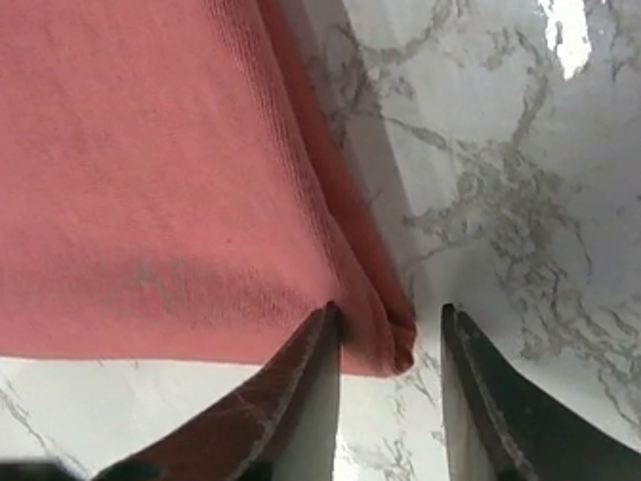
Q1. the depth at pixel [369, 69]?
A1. Around 0.134 meters.

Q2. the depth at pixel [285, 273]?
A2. Around 0.156 meters.

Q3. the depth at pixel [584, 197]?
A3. Around 0.120 meters.

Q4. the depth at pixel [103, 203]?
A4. Around 0.183 meters.

